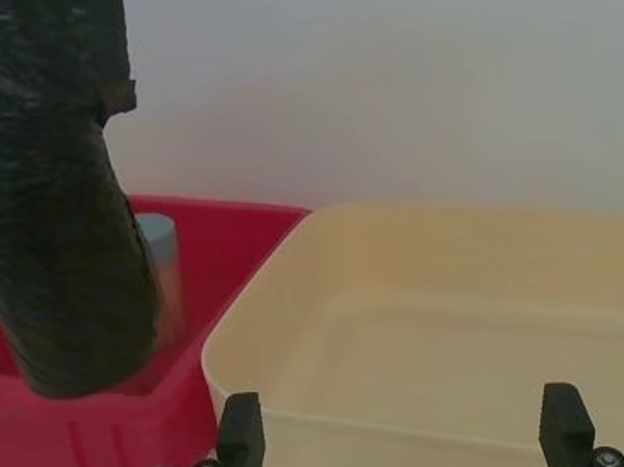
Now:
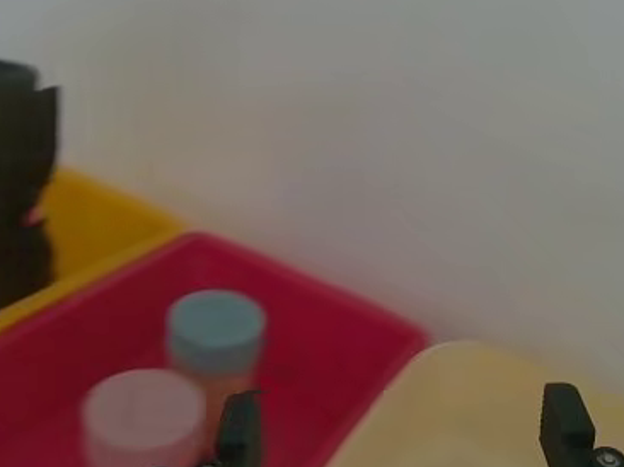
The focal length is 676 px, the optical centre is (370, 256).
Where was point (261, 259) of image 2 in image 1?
[158, 199]
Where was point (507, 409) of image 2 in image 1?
[388, 253]
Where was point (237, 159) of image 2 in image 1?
[116, 135]
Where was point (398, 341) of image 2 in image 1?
[285, 223]
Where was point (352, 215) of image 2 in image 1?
[224, 150]
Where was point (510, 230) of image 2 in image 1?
[349, 117]
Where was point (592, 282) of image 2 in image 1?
[422, 136]
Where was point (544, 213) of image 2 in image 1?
[370, 93]
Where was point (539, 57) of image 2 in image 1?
out of view
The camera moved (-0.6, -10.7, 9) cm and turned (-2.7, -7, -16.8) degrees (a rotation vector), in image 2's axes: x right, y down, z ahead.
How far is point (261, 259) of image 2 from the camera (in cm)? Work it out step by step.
In image 1: (158, 199)
Lens distortion: small
Without the rotation = (158, 199) rotated by (2.7, 7, 16.8) degrees = (273, 123)
Disparity in y = 123 − 259 = -136 px
Pixels from centre = 123 − 256 = -133 px
Depth = (focal length × move down − pixels from centre × move ahead) ÷ disparity = (676 × (-10.7) − (-133) × 9) ÷ (-136) = (-7233.2 − (-1197)) ÷ (-136) = -6036.2 ÷ (-136) = 44.4 cm
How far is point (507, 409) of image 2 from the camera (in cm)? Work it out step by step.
In image 1: (388, 253)
Lens distortion: small
Without the rotation = (388, 253) rotated by (2.7, 7, 16.8) degrees = (475, 239)
Disparity in y = 239 − 409 = -170 px
Pixels from centre = 239 − 256 = -17 px
Depth = (focal length × move down − pixels from centre × move ahead) ÷ disparity = (676 × (-10.7) − (-17) × 9) ÷ (-170) = (-7233.2 − (-153)) ÷ (-170) = -7080.2 ÷ (-170) = 41.6 cm
